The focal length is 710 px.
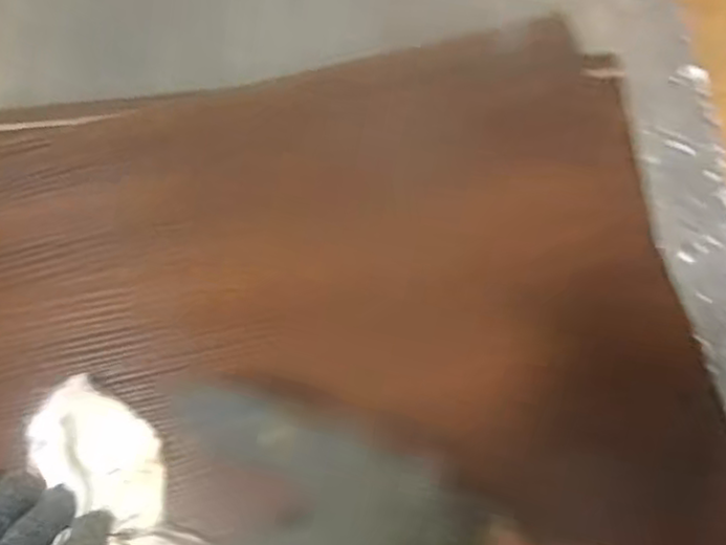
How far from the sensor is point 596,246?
0.45 metres

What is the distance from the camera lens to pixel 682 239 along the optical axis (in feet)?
1.66

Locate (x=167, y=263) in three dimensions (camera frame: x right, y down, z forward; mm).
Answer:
(-124, -4, 438)

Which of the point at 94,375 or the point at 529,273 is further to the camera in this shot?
the point at 529,273

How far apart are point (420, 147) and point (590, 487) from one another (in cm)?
23.3

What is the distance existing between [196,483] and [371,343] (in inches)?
5.63

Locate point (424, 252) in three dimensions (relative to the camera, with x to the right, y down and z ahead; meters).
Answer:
(0.037, -0.010, 0.466)

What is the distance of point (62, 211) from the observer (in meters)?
0.45

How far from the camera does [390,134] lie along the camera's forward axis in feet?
1.53

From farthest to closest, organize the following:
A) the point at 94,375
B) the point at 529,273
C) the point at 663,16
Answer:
the point at 663,16 > the point at 529,273 > the point at 94,375

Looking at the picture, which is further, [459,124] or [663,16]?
[663,16]

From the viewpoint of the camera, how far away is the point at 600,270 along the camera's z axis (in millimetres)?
450

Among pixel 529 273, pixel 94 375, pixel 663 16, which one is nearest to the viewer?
pixel 94 375

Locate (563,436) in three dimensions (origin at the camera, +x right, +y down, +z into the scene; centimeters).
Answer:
(12.0, 10.3, 43.6)

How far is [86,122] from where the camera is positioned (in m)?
0.48

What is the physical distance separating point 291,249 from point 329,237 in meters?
0.03

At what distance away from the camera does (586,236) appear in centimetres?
45.6

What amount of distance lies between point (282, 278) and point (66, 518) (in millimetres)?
194

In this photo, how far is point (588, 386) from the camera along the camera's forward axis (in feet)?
1.44

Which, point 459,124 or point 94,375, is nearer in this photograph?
point 94,375

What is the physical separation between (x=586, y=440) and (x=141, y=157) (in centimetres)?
33.0

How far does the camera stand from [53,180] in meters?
0.46

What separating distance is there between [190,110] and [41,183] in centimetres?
11.0
